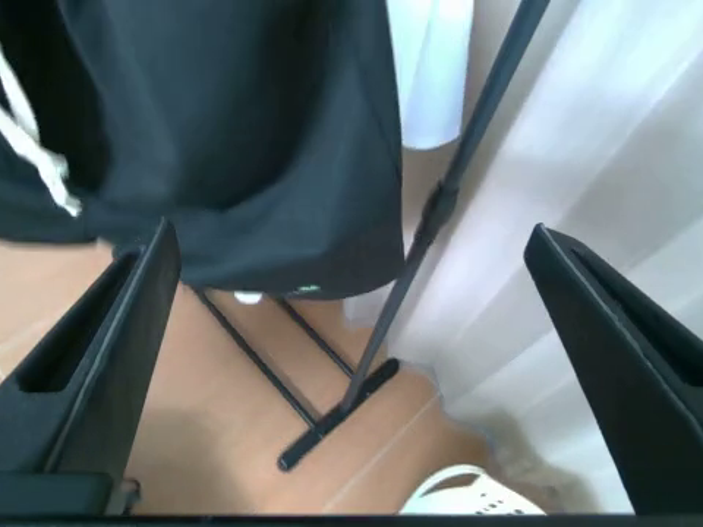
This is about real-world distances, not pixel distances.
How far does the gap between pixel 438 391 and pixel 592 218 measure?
0.693 metres

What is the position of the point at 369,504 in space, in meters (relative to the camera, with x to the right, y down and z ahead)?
(0.041, 0.544, 1.066)

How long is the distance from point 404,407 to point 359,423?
0.124 m

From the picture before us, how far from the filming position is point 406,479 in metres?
1.106

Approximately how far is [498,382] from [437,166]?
548mm

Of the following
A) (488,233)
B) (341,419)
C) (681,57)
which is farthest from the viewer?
(341,419)

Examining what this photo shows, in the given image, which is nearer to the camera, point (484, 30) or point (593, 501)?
point (484, 30)

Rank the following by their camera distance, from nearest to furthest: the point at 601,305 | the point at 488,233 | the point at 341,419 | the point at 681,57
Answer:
the point at 601,305, the point at 681,57, the point at 488,233, the point at 341,419

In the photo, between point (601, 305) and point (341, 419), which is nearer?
point (601, 305)

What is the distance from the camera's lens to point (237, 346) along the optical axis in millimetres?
1202

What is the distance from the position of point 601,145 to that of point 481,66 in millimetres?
177

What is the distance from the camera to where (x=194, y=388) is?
44.60 inches

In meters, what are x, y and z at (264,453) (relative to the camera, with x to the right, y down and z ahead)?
(-0.203, 0.441, 1.084)

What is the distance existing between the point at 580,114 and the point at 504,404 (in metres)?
0.725

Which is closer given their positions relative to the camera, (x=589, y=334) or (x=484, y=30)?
(x=589, y=334)

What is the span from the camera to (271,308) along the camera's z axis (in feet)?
4.110

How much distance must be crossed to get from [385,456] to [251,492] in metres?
0.322

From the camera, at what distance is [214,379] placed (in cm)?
115.1

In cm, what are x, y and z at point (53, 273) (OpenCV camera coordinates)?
(-82.0, 2.7, 123.9)

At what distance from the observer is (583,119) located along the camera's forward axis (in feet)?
1.930

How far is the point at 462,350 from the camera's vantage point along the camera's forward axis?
1098mm

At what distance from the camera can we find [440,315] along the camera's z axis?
1076 millimetres

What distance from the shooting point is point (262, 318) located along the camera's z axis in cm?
123.2
